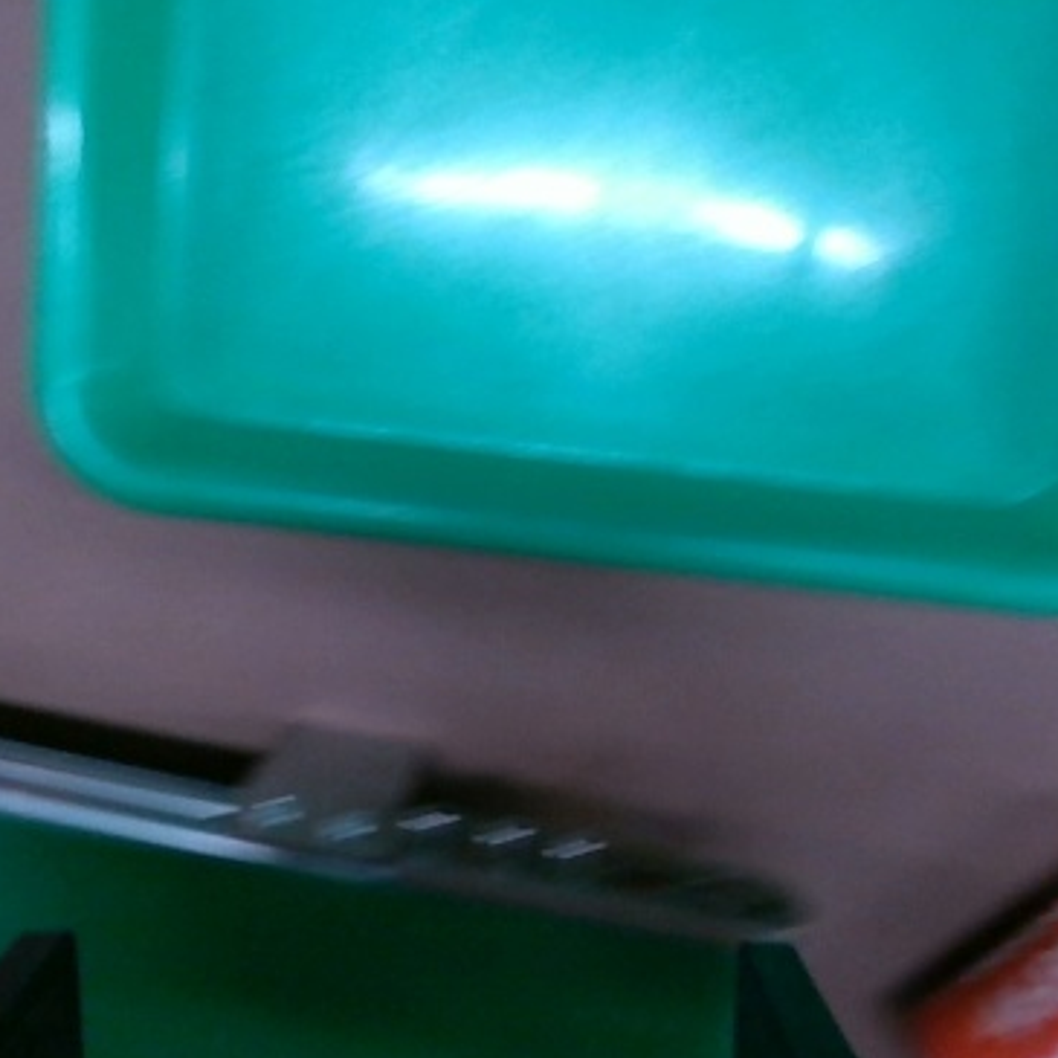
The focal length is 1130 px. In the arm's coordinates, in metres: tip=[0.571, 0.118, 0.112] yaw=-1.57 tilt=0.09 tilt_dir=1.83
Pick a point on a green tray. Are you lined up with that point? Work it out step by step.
Green tray: pixel (688, 215)
Going straight down, the gripper lands at: (485, 734)
Error right in the picture: about 0.048 m
Error up in the picture: about 0.124 m
Picture right, in the arm's axes = (cos(yaw), sin(yaw)) = (cos(-1.57), sin(-1.57)) = (0.001, -1.000)
Picture up, in the arm's axes = (-sin(yaw), cos(yaw)) = (1.000, 0.001)
Move = error right * picture right + error up * picture up = 0.048 * (0.001, -1.000) + 0.124 * (1.000, 0.001) = (0.124, -0.048) m
Goal = tip + move = (0.571, 0.118) + (0.124, -0.048) = (0.695, 0.070) m
Length of the move = sqrt(0.124^2 + (-0.048)^2) = 0.133 m
Lined up (within 0.02 m)? 0.133 >= 0.02, so no
